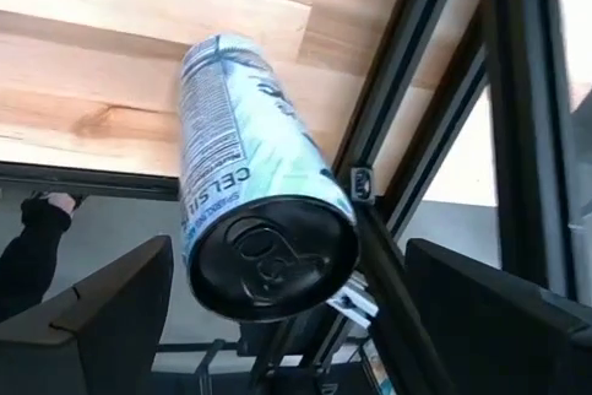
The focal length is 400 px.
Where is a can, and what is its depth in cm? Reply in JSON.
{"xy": [271, 245], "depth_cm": 11.6}
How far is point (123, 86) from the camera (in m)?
0.24
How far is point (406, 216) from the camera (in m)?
0.32
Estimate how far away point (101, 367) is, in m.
0.07
